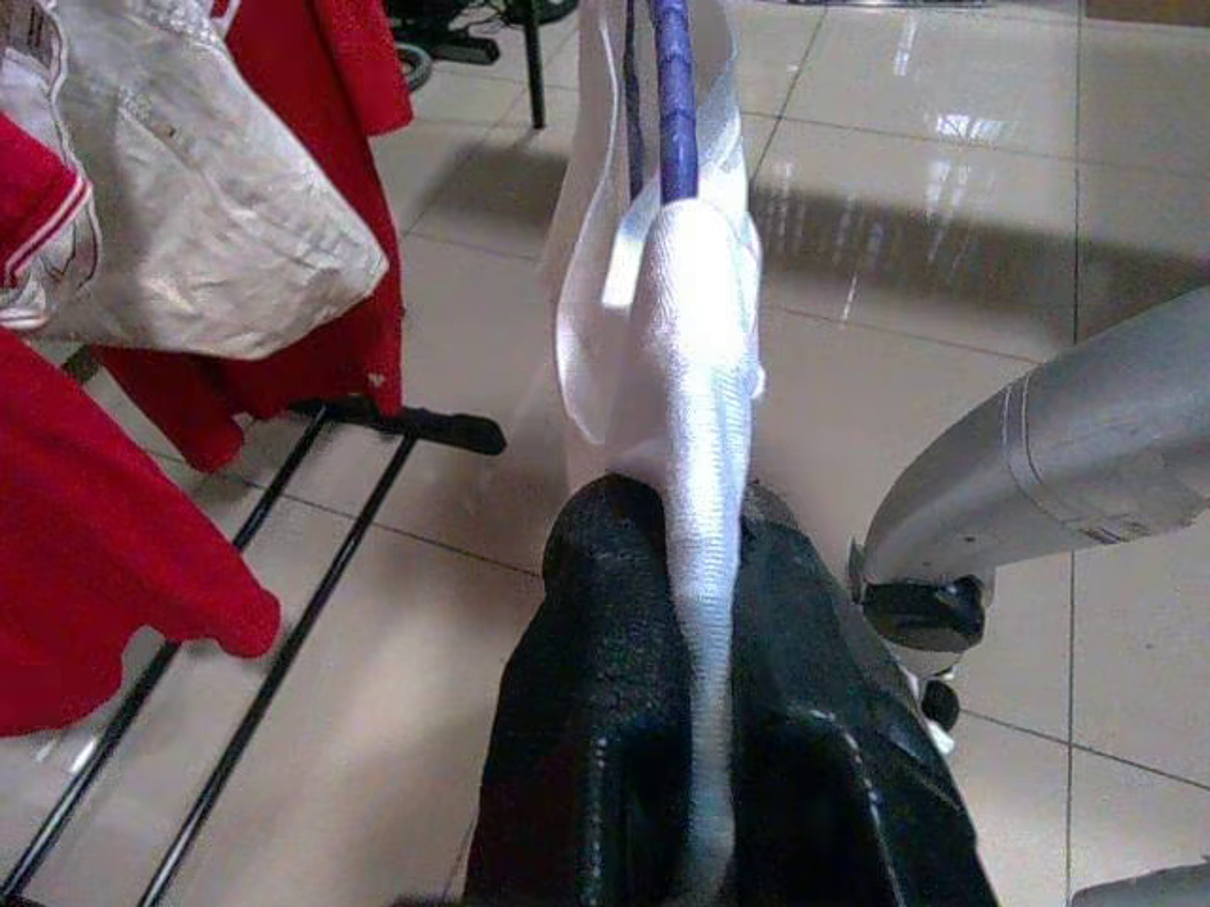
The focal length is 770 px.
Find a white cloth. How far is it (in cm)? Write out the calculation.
Pixel: (237, 250)
Opposite edges: (210, 353), (226, 49)
Apparent size = √((226 − 210)² + (353 − 49)²) = 304 px
True size ≈ 23.1 cm
Depth = focal length × true size / apparent size = 770 × 23.1 / 304 = 58.5 cm
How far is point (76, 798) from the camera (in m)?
0.780
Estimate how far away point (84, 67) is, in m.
0.472
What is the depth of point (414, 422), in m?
1.008
